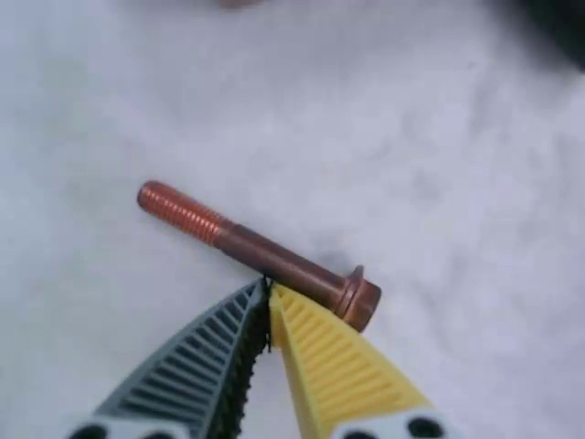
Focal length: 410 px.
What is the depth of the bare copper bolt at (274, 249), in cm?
13.5
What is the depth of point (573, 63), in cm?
13.3
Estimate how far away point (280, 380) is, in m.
0.154
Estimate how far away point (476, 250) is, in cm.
14.3
